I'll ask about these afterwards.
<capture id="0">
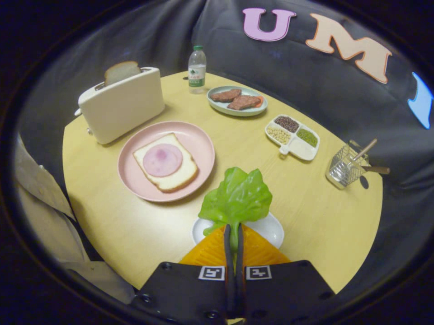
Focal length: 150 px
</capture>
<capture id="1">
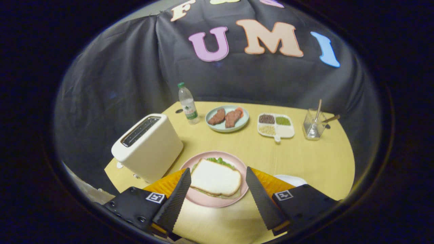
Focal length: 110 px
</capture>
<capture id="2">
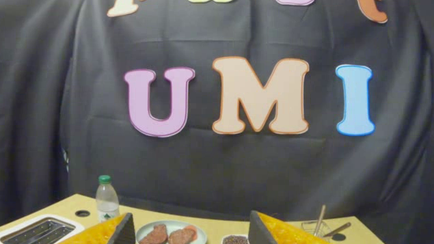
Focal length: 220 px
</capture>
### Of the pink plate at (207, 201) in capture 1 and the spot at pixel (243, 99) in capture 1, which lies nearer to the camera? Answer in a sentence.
Comparing how far the pink plate at (207, 201) in capture 1 and the spot at pixel (243, 99) in capture 1 are from the camera, the nearer is the pink plate at (207, 201) in capture 1.

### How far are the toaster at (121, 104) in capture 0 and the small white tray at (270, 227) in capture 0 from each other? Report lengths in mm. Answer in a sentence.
Going straight from the toaster at (121, 104) in capture 0 to the small white tray at (270, 227) in capture 0 covers 455 millimetres.

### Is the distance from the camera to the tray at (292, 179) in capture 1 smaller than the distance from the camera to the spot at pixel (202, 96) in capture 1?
Yes.

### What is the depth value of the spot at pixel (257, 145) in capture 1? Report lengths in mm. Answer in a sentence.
The distance from the camera to the spot at pixel (257, 145) in capture 1 is 402 millimetres.

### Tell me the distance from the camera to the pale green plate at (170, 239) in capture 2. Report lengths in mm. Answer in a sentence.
From where the picture was taken, the pale green plate at (170, 239) in capture 2 is about 562 millimetres away.

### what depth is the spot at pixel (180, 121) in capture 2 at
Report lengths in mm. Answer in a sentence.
The z-distance from the camera to the spot at pixel (180, 121) in capture 2 is 861 millimetres.

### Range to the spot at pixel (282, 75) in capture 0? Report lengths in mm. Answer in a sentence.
The camera is separated from the spot at pixel (282, 75) in capture 0 by 518 millimetres.

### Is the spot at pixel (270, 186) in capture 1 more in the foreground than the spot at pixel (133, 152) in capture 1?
Yes.

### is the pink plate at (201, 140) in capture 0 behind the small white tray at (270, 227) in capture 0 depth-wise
Yes.

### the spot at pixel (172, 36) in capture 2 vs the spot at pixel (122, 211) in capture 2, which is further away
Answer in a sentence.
Between the spot at pixel (172, 36) in capture 2 and the spot at pixel (122, 211) in capture 2, the more distant from the lens is the spot at pixel (172, 36) in capture 2.

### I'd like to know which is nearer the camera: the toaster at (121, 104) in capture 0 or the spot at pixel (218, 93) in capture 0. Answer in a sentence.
Of the two, the toaster at (121, 104) in capture 0 and the spot at pixel (218, 93) in capture 0, the one nearest the camera is the toaster at (121, 104) in capture 0.

